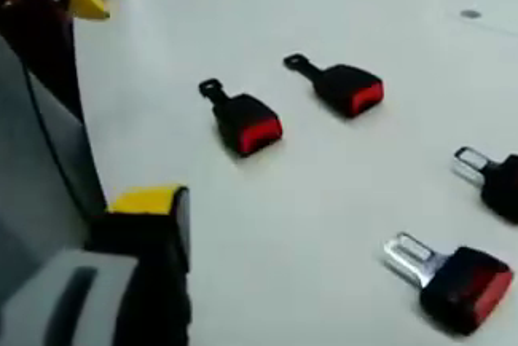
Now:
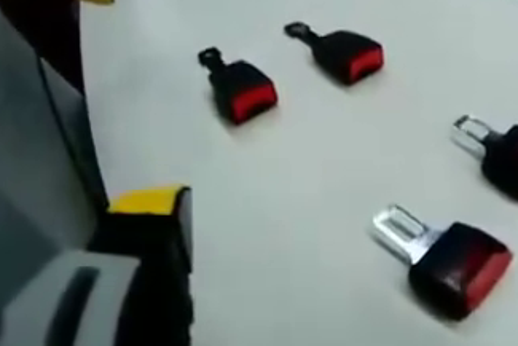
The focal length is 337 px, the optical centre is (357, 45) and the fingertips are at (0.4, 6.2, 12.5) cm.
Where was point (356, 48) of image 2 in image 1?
[357, 82]
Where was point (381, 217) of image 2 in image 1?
[391, 244]
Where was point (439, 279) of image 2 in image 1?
[447, 298]
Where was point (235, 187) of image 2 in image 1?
[244, 218]
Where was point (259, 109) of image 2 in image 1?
[265, 142]
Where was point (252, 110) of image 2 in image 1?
[258, 143]
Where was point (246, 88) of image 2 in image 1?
[252, 121]
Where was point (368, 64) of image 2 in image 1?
[369, 98]
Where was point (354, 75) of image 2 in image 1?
[356, 109]
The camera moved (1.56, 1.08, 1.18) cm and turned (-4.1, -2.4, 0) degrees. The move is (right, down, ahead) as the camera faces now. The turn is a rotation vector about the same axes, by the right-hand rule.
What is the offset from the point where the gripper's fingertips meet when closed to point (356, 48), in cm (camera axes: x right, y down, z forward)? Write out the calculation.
In image 1: (357, 82)
Lens distortion: small
Without the rotation = (357, 82) rotated by (4.1, 2.4, 0) degrees = (371, 58)
Shift in x = 371 − 356 = 15 px
Pixels from centre = 371 − 357 = 14 px
Depth = (focal length × move right − pixels from centre × move ahead) ÷ shift = (337 × 1.56 − 14 × 1.18) ÷ 15 = (525.72 − 16.52) ÷ 15 = 509.2 ÷ 15 = 33.9 cm
Right of the camera = (x − centre x) × depth ÷ focal length = (356 − 357) × 33.9 ÷ 337 = -0.1 cm
Down from the camera = (y − centre y) × depth ÷ focal length = (48 − 45) × 33.9 ÷ 337 = 0.3 cm
From the fingertips = (right, down, depth) − fingertips = (-0.1, 0.3, 33.9) − (0.4, 6.2, 12.5) = (-0.5, -5.9, 21.4) cm
Between the fingers? no
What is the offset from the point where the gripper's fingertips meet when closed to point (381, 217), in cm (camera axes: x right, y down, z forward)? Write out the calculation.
In image 1: (391, 244)
Lens distortion: too large to triangulate
Estimated depth ≈ 20.6 cm
Right of the camera ≈ 1.6 cm
Down from the camera ≈ 11.7 cm
From the fingertips = (right, down, depth) − fingertips = (1.6, 11.7, 20.6) − (0.4, 6.2, 12.5) = (1.2, 5.5, 8.1) cm
Between the fingers? no
